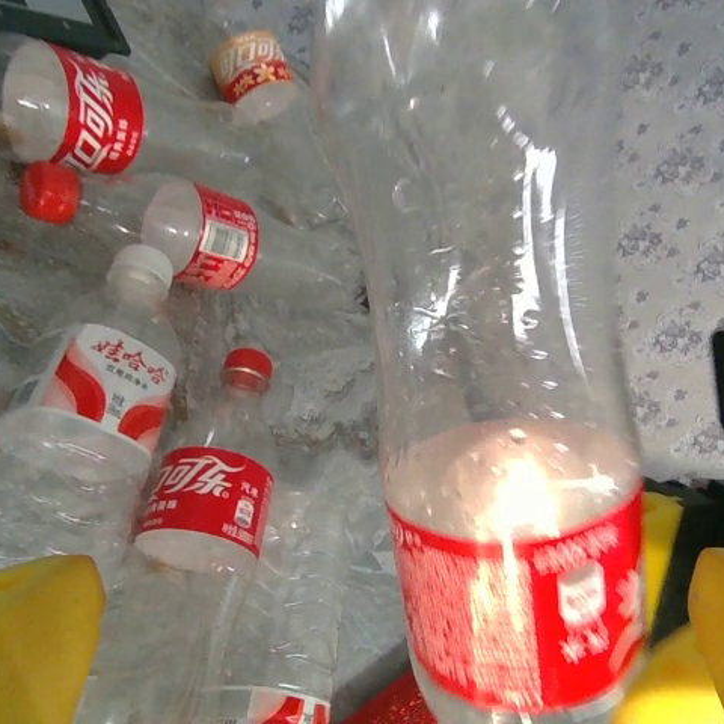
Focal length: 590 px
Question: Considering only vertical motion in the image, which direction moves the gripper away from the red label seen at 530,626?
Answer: up

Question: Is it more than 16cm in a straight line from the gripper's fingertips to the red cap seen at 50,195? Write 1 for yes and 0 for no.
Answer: 1

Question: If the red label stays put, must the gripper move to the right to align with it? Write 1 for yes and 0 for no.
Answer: 1

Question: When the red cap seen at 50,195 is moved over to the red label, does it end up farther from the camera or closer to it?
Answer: closer

